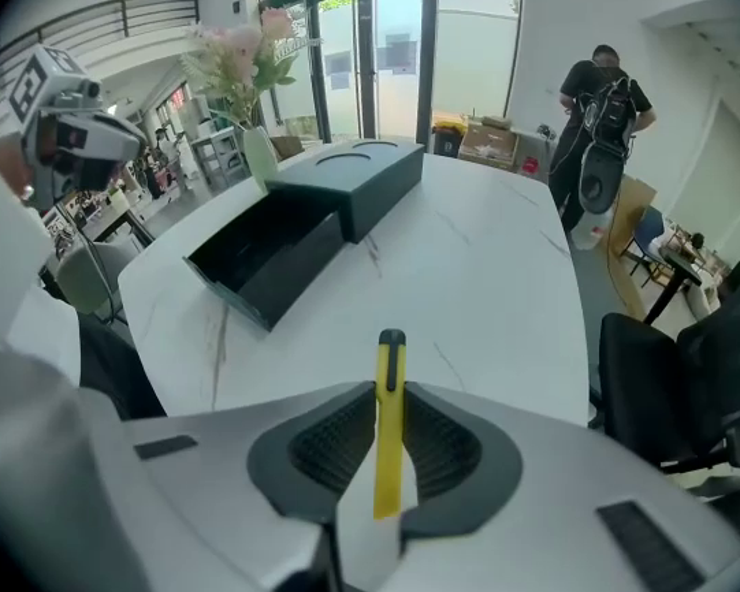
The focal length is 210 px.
How far is point (360, 361) to point (527, 338) (m)? A rough figure will do. Answer: Roughly 0.15 m in a straight line.
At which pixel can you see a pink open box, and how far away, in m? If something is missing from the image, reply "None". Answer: None
Which is closest to the camera between the box at (356, 183) and point (234, 155)? If something is missing from the image, reply "None". Answer: the box at (356, 183)
